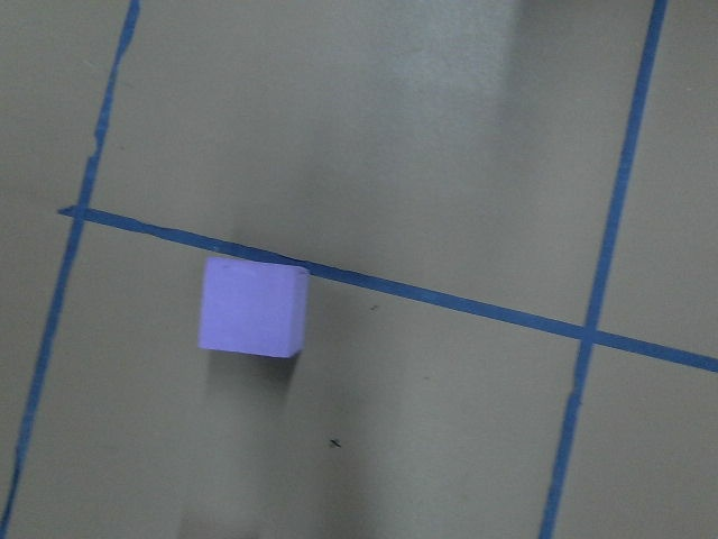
Please tell me the depth of the purple block at [252, 308] as seen from the camera. Tell me briefly.
Maybe 13.2 inches.
Let me know the depth of point [127, 142]. Tell me briefly.
I'd estimate 15.9 inches.
Please estimate how far point [646, 190] lies from the purple block at [252, 308]. Tell me briefly.
~11.9 inches
point [450, 111] further from lens than point [208, 338]
Return a boolean.
true
Give an estimate of the distance between point [675, 508] and point [208, 338]. Tell me briefly.
Roughly 14.1 inches.
Let me know whether point [646, 190] is farther from the camera than 40 inches. Return a boolean.
false
How far away does point [70, 384] sit from the point where this was shot? Tell me briefly.
I'd say 15.7 inches.
Can you tell how far point [367, 255] is from the camera? Tell me briefly.
About 15.5 inches from the camera.
